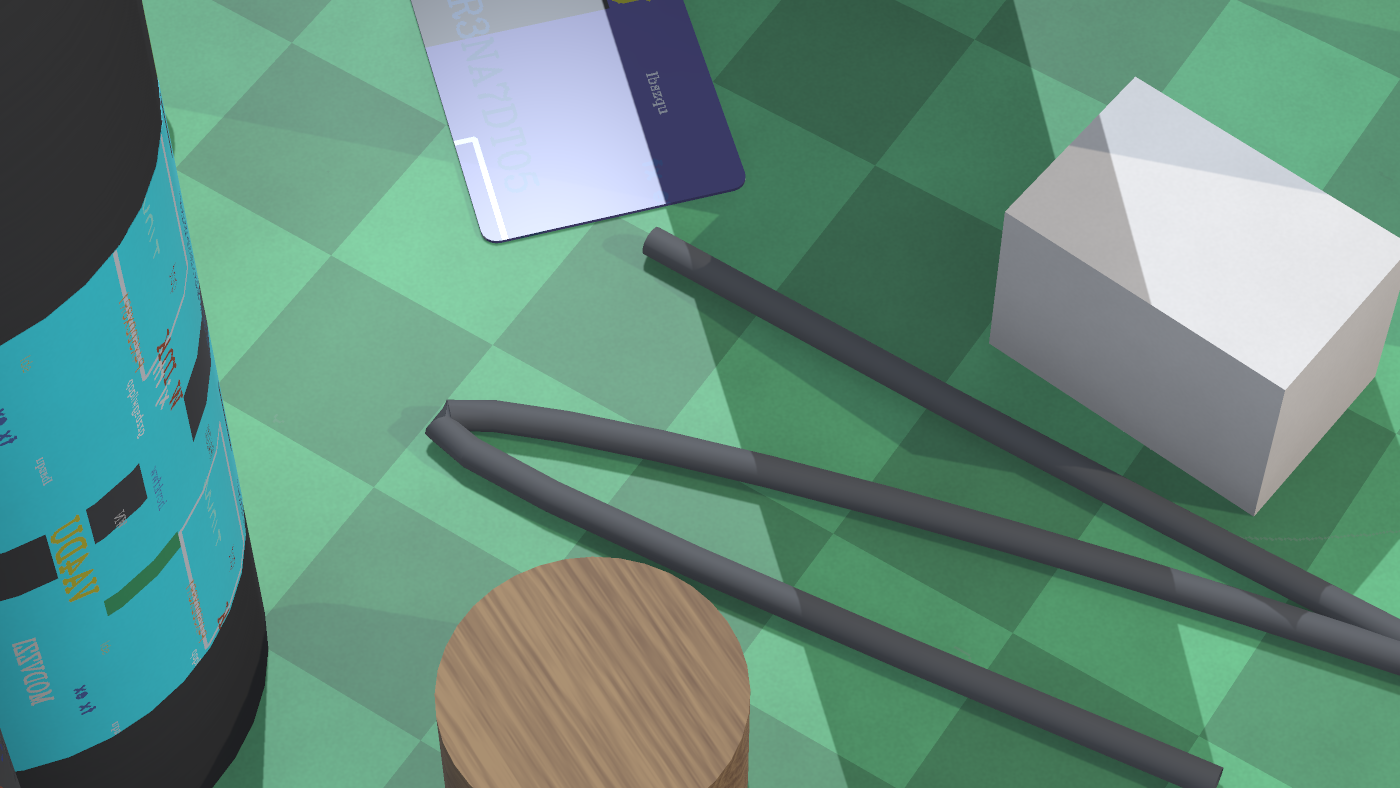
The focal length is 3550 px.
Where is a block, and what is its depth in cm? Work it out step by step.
Location: (1194, 293)
Edge pixels: (1031, 184), (1356, 396)
Span in the image = √((1356 - 1031)² + (396 - 184)²) = 388 px
Physical span ≈ 7.6 cm
Depth = focal length · physical span / span in the image = 3550 · 7.6 / 388 = 69.5 cm
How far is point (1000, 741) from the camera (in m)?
0.636
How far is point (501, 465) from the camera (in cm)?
66.2
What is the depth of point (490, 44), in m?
0.724
